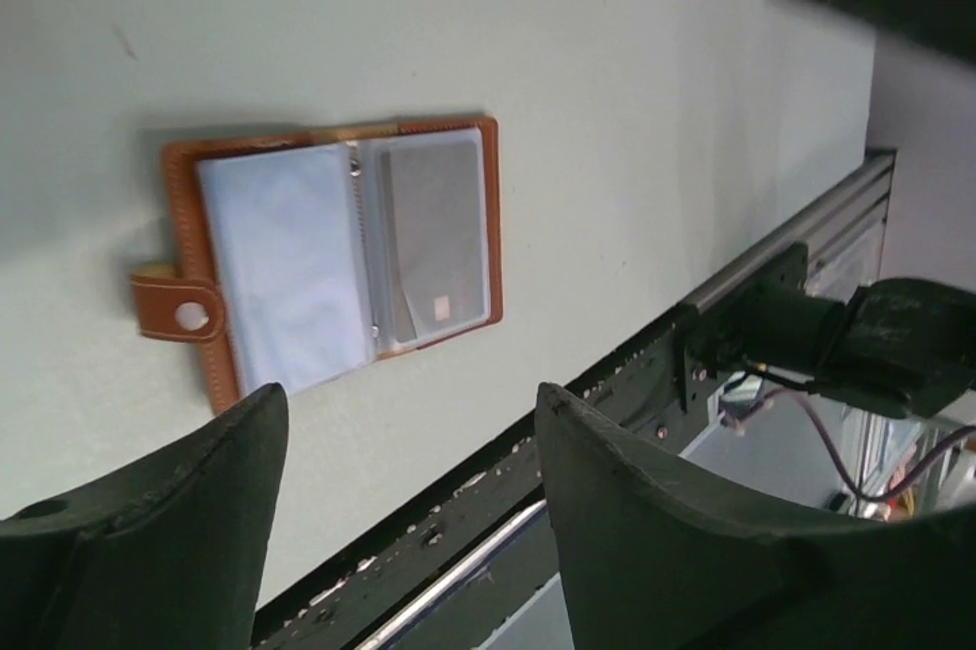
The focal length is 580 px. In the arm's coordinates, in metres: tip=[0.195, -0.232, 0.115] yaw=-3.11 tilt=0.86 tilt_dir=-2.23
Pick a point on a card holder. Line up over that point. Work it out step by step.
Card holder: at (335, 271)
Spot straight below the gripper: (265, 323)
Error right in the picture ≈ 0.033 m
Error up in the picture ≈ 0.017 m
Picture right, in the arm's axes = (cos(yaw), sin(yaw)) = (cos(-3.11), sin(-3.11)) = (-1.000, -0.032)
Picture up, in the arm's axes = (-sin(yaw), cos(yaw)) = (0.032, -1.000)
Move = error right × picture right + error up × picture up = 0.033 × (-1.000, -0.032) + 0.017 × (0.032, -1.000) = (-0.032, -0.018) m
Target = tip + move = (0.195, -0.232) + (-0.032, -0.018) = (0.163, -0.250) m
Length of the move = √((-0.032)² + (-0.018)²) = 0.037 m
Lined up already (within 0.02 m)? 0.037 ≥ 0.02, so no
